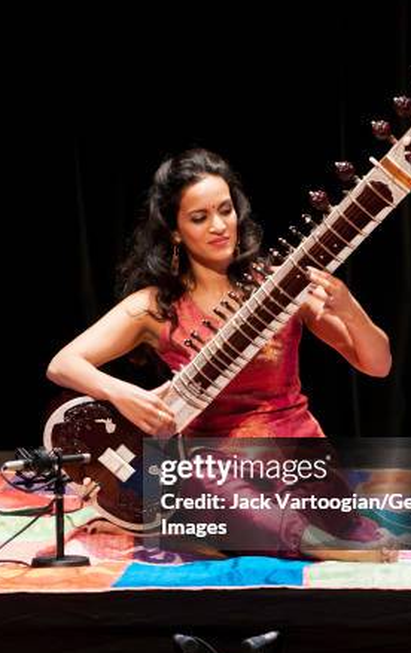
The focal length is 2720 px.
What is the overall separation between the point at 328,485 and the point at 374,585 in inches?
17.0

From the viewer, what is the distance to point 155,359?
21.5 feet

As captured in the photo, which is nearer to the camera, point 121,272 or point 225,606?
point 225,606

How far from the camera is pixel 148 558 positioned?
18.6 ft

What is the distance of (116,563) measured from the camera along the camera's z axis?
5609 millimetres

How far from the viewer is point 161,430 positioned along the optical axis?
586 cm

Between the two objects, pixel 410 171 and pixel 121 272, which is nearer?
pixel 410 171

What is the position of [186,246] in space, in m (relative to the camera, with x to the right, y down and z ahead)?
(-0.04, -0.18, 6.25)

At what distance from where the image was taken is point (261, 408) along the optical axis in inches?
242

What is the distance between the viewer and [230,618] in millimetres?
5137

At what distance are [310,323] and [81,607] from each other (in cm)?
127

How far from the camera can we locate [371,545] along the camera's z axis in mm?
5534

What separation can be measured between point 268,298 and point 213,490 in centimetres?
46

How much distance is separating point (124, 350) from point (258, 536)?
2.93 feet

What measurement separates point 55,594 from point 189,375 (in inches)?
33.8

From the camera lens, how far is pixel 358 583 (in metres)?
5.16

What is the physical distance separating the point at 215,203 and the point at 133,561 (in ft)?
3.03

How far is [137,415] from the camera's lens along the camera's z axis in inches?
230

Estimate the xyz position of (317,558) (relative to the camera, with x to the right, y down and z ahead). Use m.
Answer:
(0.23, 0.48, 5.58)

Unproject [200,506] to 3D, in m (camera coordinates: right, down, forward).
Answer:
(-0.01, 0.36, 5.48)
